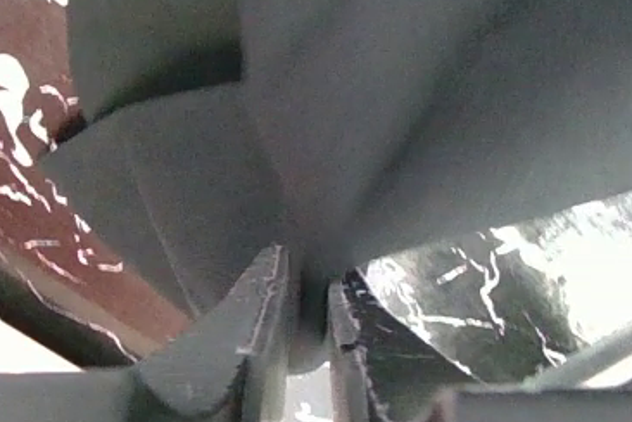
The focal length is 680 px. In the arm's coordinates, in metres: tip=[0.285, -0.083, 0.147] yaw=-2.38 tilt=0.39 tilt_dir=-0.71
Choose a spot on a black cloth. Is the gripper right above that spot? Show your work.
Black cloth: pixel (361, 68)
Spot straight below the gripper: (324, 86)
Gap right in the image ≈ 0.014 m
Gap up in the image ≈ 0.007 m
Image right, in the arm's axes = (cos(yaw), sin(yaw)) = (cos(-2.38), sin(-2.38)) = (-0.724, -0.690)
Image up, in the arm's axes = (-sin(yaw), cos(yaw)) = (0.690, -0.724)
Move = gap right * image right + gap up * image up = 0.014 * (-0.724, -0.690) + 0.007 * (0.690, -0.724) = (-0.005, -0.015) m
Goal = tip + move = (0.285, -0.083) + (-0.005, -0.015) = (0.280, -0.098) m
Length of the move = sqrt((-0.005)^2 + (-0.015)^2) = 0.016 m
Lined up (within 0.02 m)? 0.016 < 0.02, so yes
